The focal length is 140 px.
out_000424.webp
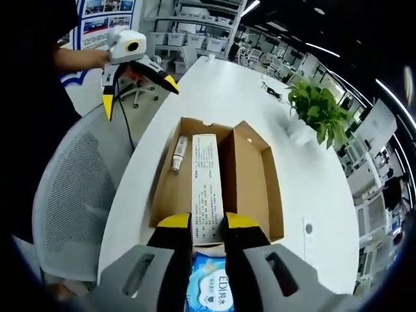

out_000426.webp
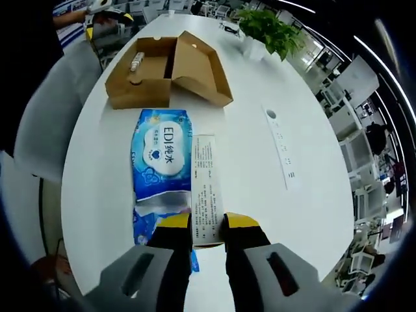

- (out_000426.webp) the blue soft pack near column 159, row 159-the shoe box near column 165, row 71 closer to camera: the blue soft pack
